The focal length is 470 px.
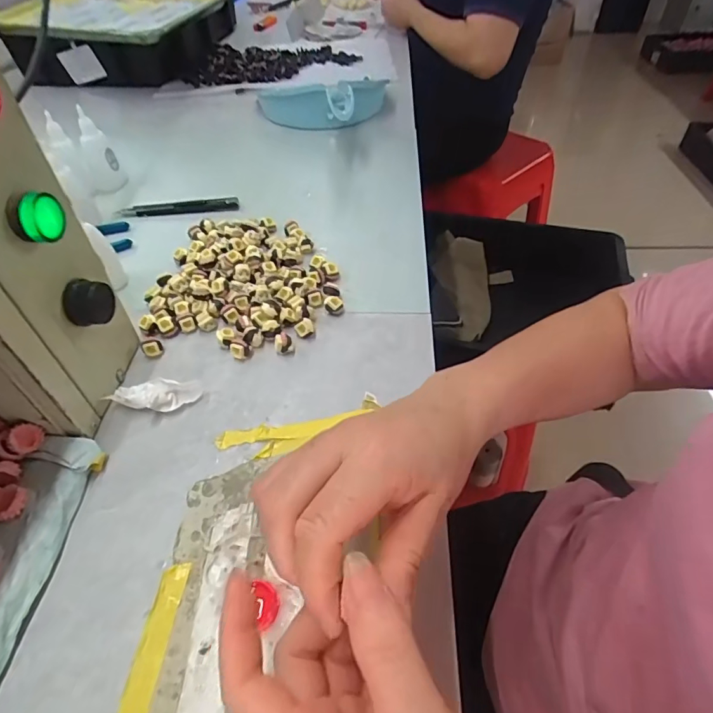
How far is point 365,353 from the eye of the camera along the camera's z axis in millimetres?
387

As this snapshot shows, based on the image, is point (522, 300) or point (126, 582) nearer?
point (126, 582)

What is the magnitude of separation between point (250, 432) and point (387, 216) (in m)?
0.429

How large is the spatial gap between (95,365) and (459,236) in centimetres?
70.1

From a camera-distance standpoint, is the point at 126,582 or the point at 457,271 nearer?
the point at 126,582

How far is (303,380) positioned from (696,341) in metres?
0.269

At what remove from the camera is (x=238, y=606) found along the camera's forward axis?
7.94 inches

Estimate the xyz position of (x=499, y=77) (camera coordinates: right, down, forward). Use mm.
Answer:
(293, -572, 955)

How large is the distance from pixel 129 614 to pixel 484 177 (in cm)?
110.4

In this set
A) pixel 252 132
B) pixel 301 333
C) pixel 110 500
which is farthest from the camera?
pixel 252 132

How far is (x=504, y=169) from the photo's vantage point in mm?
1101

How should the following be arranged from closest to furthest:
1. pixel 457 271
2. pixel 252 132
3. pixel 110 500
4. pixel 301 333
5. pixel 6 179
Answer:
1. pixel 6 179
2. pixel 110 500
3. pixel 301 333
4. pixel 252 132
5. pixel 457 271

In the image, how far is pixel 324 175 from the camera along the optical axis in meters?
0.648

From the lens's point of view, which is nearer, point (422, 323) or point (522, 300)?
point (422, 323)

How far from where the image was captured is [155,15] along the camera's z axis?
2.650 feet

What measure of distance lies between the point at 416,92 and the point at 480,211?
37.2 centimetres

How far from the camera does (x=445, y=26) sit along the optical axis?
849 mm

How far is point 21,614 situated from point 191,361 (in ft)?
0.639

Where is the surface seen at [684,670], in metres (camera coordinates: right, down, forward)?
(0.154, 0.148, 0.220)

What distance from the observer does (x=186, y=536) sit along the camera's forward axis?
28.5 centimetres

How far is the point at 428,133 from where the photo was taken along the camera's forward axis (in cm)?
106.6

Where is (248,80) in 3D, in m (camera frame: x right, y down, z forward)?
(-0.189, -0.484, 0.819)

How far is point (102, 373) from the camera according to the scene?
13.86 inches
